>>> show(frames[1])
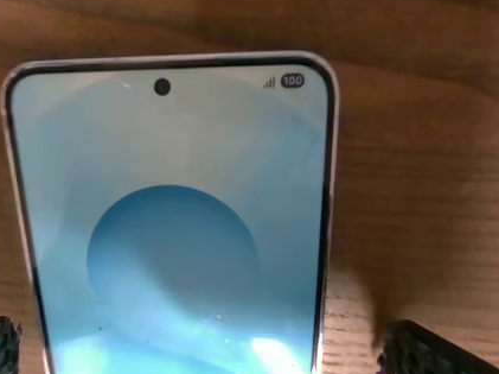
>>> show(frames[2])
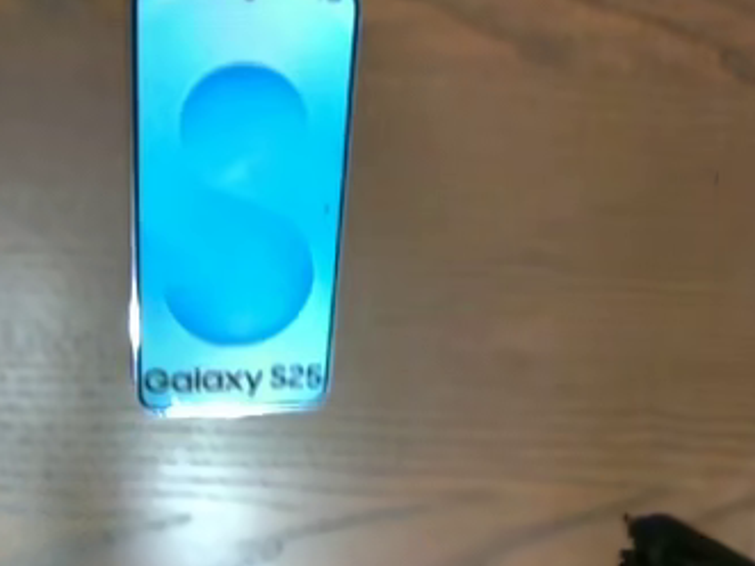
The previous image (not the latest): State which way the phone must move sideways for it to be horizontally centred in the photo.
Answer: right
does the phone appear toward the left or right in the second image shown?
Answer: left
